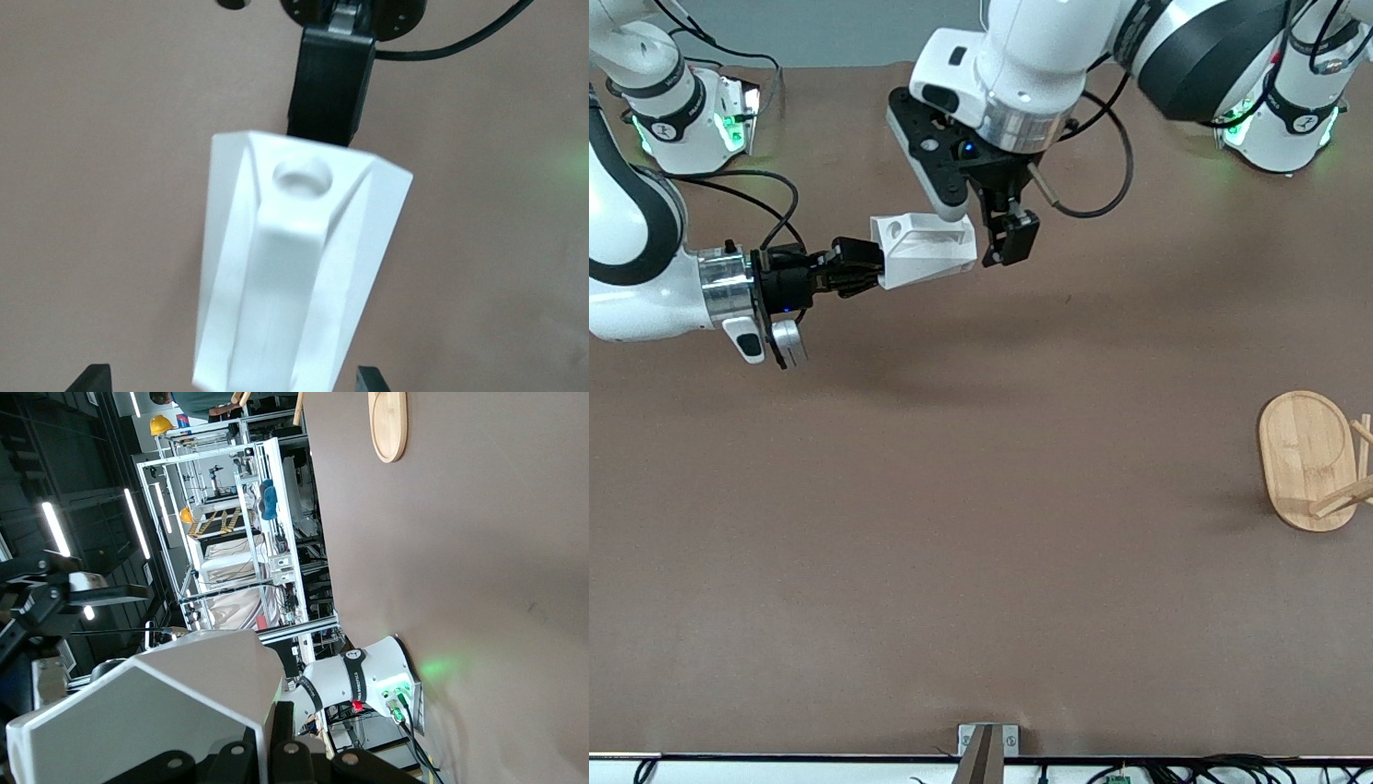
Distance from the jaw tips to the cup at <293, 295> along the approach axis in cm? about 3 centimetres
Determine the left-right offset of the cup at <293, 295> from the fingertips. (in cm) right 3 centimetres
